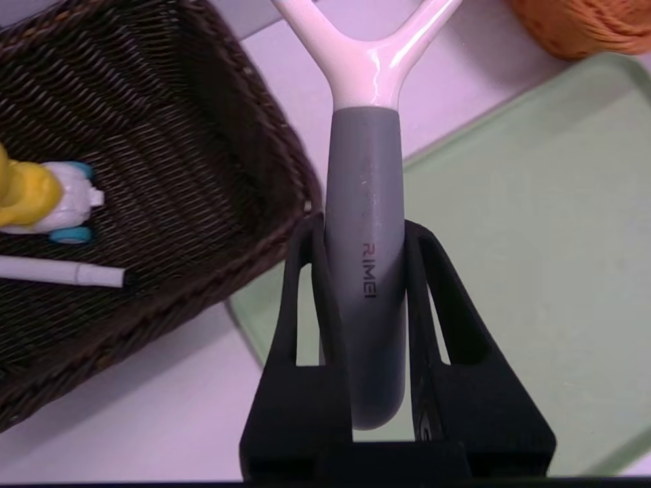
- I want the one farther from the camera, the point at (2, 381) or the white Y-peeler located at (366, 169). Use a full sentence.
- Of the pair the point at (2, 381) and the white Y-peeler located at (366, 169), the one farther out is the point at (2, 381).
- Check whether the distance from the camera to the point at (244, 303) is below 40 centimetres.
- yes
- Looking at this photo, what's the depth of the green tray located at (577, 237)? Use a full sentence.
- The camera sees the green tray located at (577, 237) at a depth of 33.7 centimetres.
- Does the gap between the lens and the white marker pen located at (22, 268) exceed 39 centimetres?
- no
